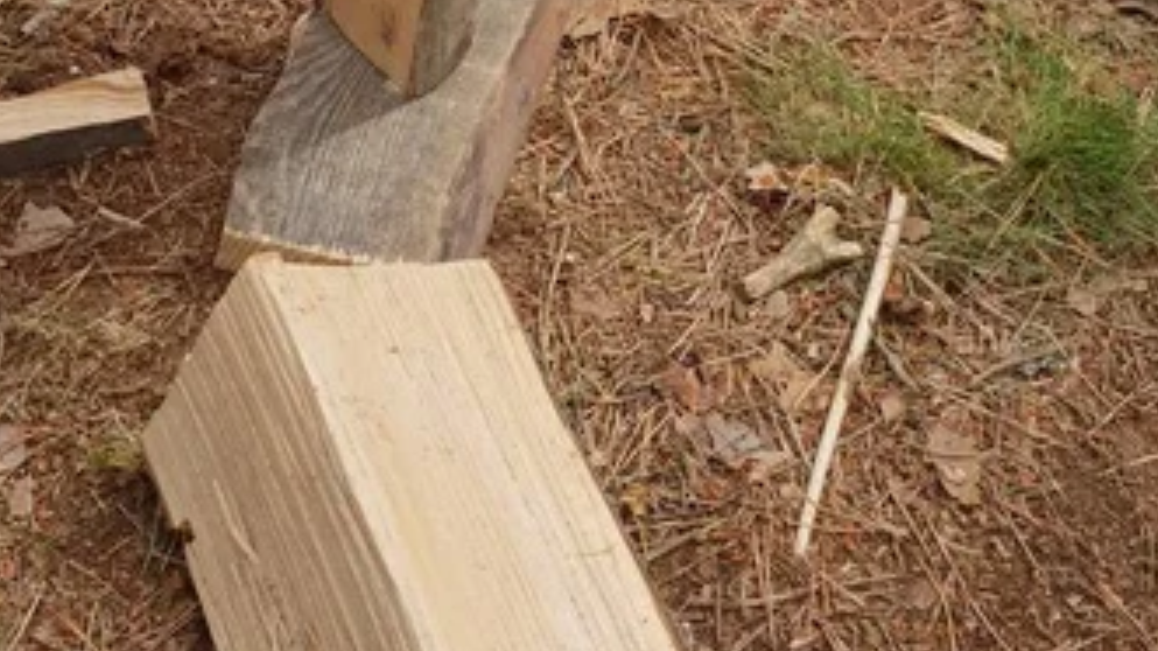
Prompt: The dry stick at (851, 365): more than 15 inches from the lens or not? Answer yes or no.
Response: Yes

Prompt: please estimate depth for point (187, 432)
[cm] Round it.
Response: Its depth is about 79 centimetres.

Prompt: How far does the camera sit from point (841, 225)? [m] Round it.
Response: The depth is 0.91 metres.

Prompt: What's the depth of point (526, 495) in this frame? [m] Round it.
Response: 0.75 metres or so.

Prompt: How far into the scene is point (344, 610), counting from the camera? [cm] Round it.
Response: About 72 centimetres.

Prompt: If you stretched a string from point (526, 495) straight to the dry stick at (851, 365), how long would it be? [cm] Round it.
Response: It comes to 16 centimetres.

